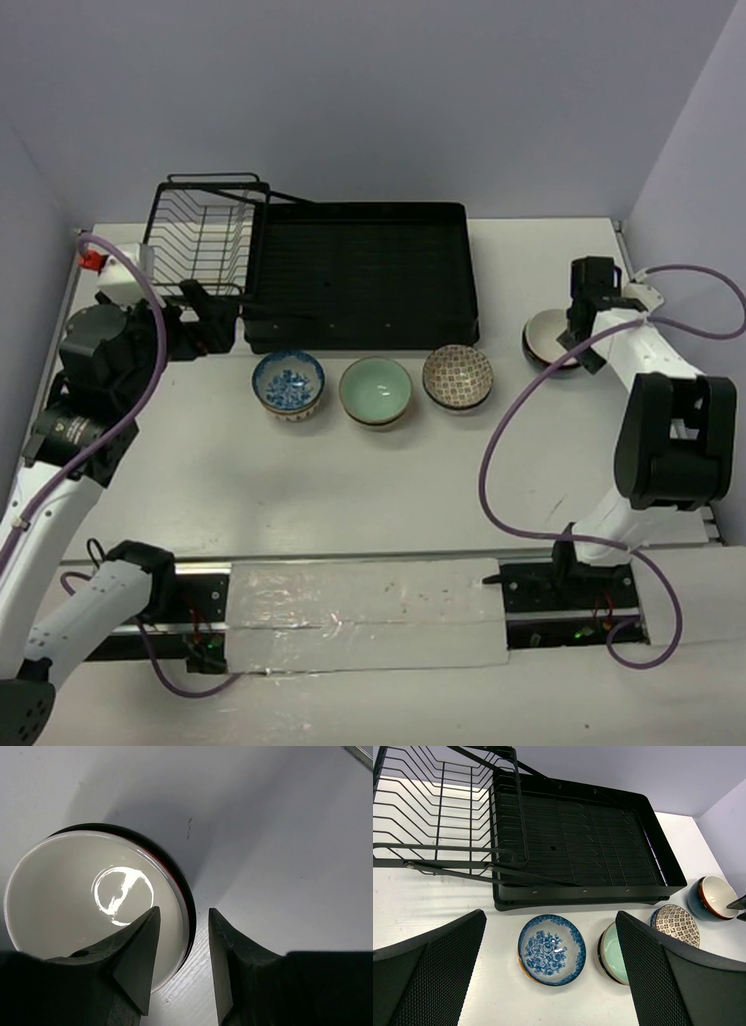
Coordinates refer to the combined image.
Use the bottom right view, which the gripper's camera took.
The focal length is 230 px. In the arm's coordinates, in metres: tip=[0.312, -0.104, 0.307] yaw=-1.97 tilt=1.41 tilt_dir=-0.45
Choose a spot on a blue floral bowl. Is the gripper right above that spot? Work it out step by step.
Blue floral bowl: pixel (551, 949)
Spot straight below the gripper: (498, 977)
Error right in the picture ≈ 0.086 m
Error up in the picture ≈ 0.053 m
Picture right, in the arm's axes = (cos(yaw), sin(yaw)) = (cos(-1.97), sin(-1.97)) = (-0.389, -0.921)
Picture up, in the arm's axes = (-sin(yaw), cos(yaw)) = (0.921, -0.389)
Move = error right * picture right + error up * picture up = 0.086 * (-0.389, -0.921) + 0.053 * (0.921, -0.389) = (0.015, -0.100) m
New position = tip + move = (0.312, -0.104) + (0.015, -0.100) = (0.327, -0.204) m
Distance to move = sqrt(0.015^2 + (-0.100)^2) = 0.101 m
Lined up (within 0.02 m)? 0.101 >= 0.02, so no
